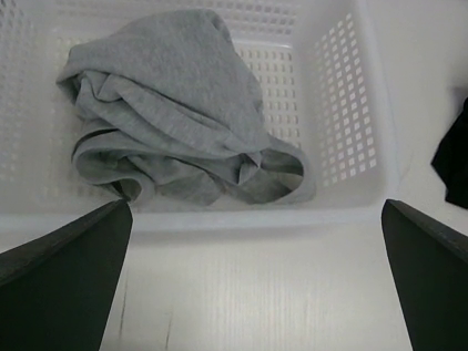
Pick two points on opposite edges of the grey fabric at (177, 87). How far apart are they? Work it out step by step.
Physical size: about 17.5 cm
Edge pixels: (163, 13), (199, 203)
Size in pixels = sqrt((199 - 163)^2 + (203 - 13)^2) = 193 px
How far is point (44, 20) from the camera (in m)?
0.431
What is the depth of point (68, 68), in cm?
37.3
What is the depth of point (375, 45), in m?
0.410
